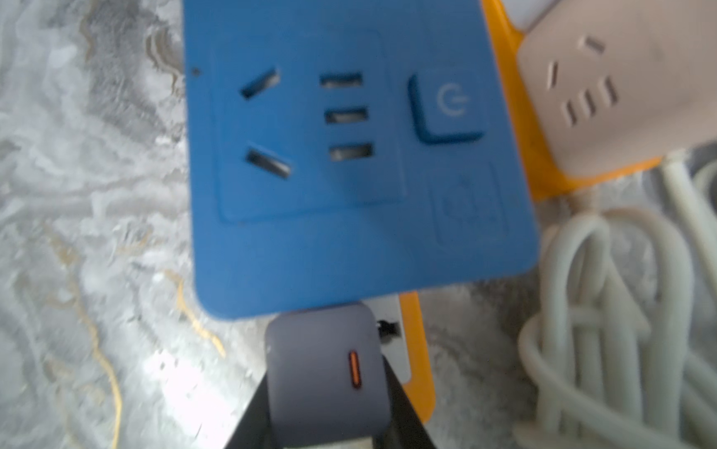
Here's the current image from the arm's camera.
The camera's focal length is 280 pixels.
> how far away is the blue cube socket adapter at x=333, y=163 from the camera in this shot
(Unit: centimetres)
The depth is 6.5 centimetres.
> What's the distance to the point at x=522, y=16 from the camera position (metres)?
Maybe 0.103 metres.
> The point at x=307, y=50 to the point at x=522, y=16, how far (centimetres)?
I'd say 8.5 centimetres.
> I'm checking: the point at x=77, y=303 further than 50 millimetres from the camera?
Yep
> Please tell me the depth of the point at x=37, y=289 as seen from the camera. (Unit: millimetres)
112 millimetres or so.
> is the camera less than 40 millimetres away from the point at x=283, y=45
Nope
